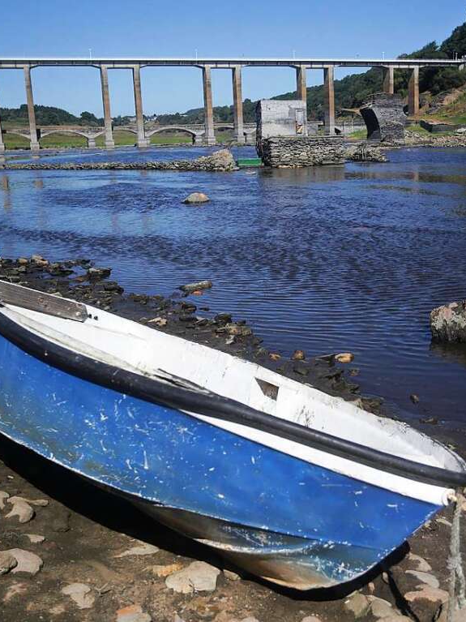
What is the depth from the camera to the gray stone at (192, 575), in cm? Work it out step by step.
Edge pixels: (165, 579), (219, 574)
Real size across the line of sight ≈ 34.8 cm
Size in pixels = √((219 - 165)² + (579 - 574)²) = 54 px
Focal length ≈ 610 px
Distance from the camera = focal length × real size / size in pixels = 610 × 34.8 / 54 = 393.1 cm
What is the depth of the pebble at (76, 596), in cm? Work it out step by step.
Edge pixels: (62, 594), (94, 594)
Real size across the line of sight ≈ 19.3 cm
Size in pixels = 94 - 62 = 32 px
Distance from the camera = focal length × real size / size in pixels = 610 × 19.3 / 32 = 367.9 cm
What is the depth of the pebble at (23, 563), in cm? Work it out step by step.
Edge pixels: (7, 550), (40, 570)
Real size across the line of sight ≈ 24.6 cm
Size in pixels = √((40 - 7)² + (570 - 550)²) = 39 px
Distance from the camera = focal length × real size / size in pixels = 610 × 24.6 / 39 = 384.8 cm
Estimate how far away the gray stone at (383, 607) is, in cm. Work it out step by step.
Edge pixels: (370, 610), (395, 611)
Real size across the line of sight ≈ 15.3 cm
Size in pixels = √((395 - 370)² + (611 - 610)²) = 25 px
Distance from the camera = focal length × real size / size in pixels = 610 × 15.3 / 25 = 373.3 cm
